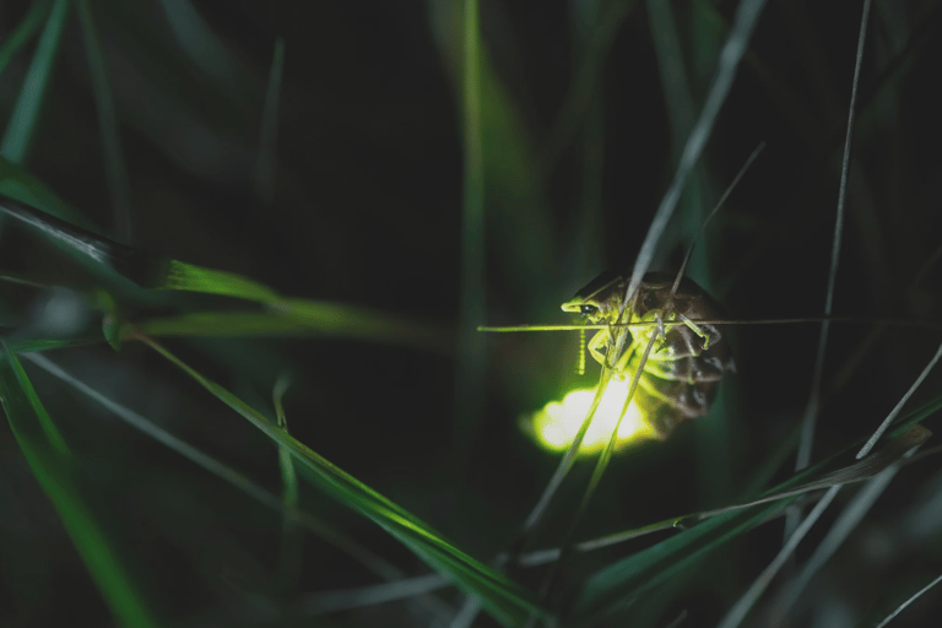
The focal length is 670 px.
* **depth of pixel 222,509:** 7.2 centimeters
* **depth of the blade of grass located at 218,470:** 5.5 centimeters
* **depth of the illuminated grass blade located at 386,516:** 4.1 centimeters
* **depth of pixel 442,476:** 7.7 centimeters
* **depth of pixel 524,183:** 7.6 centimeters
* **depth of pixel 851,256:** 7.6 centimeters
